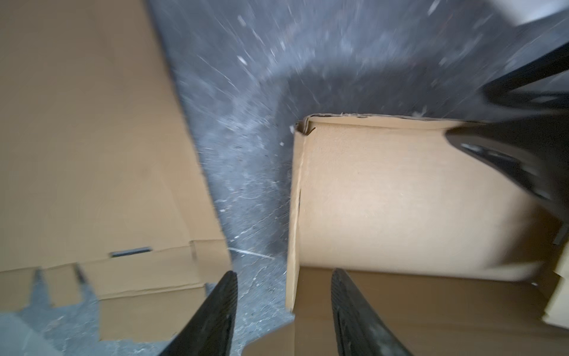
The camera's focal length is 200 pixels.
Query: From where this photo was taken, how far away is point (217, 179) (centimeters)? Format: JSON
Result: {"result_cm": 20.5}
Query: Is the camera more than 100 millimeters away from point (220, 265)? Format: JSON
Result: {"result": true}
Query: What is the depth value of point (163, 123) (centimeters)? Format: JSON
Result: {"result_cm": 18.7}
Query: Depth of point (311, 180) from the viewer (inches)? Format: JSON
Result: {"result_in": 7.7}
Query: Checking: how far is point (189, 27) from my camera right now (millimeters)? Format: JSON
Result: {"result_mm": 162}
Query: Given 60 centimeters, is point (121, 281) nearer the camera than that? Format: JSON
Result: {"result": true}
